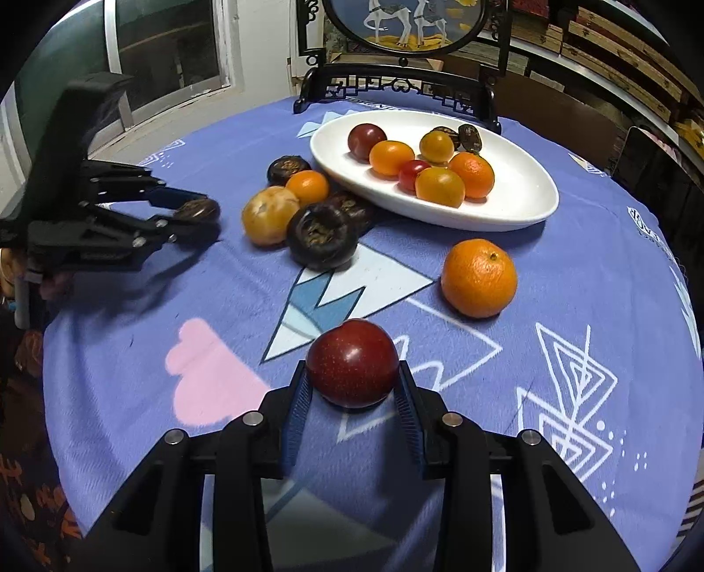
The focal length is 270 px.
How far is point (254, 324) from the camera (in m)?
0.14
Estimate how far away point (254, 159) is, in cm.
27.7
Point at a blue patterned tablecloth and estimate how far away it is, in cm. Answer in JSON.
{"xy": [572, 282], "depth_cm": 16.9}
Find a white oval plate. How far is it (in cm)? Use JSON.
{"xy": [519, 194], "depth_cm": 22.5}
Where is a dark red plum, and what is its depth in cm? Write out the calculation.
Pixel: (354, 362)
Opposite edges: (315, 388), (394, 344)
Apparent size = √((394 − 315)² + (388 − 344)²) = 90 px
Actual size ≈ 3.7 cm
Depth = focal length × actual size / apparent size = 270 × 3.7 / 90 = 11.1 cm
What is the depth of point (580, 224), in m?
0.22
